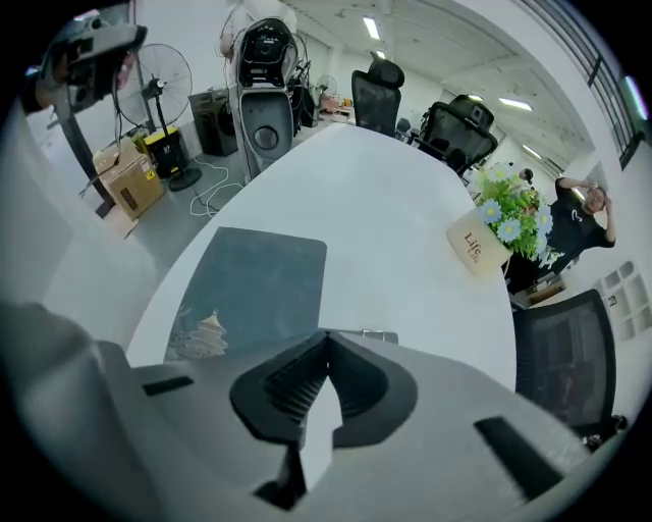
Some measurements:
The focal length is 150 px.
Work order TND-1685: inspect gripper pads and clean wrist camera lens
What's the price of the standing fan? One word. Unknown
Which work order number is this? The work order number is TND-1685.
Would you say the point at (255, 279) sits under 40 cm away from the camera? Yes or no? Yes.
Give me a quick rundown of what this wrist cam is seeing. Fisheye view of a bright office or lab, with a white table in the middle holding a flat dark grey item and a pot of flowers. Black mesh chairs sit around the table and a person in a dark top stands on the right with raised arms. A standing fan, cardboard box and other equipment are at the back left, and the gripper fills the bottom of the frame.
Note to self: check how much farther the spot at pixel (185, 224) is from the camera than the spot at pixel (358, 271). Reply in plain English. The offset in depth of the spot at pixel (185, 224) relative to the spot at pixel (358, 271) is 79.9 cm.
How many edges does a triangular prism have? Nine edges
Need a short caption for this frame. Gripper's fisheye view of an office table
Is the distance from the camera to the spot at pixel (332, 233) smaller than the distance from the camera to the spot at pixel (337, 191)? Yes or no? Yes.
